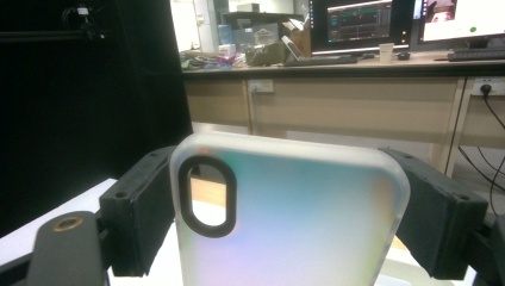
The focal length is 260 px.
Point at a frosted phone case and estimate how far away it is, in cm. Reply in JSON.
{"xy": [318, 194], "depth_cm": 7.8}
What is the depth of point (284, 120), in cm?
175.5
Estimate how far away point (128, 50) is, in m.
1.38
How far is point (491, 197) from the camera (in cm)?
144.0
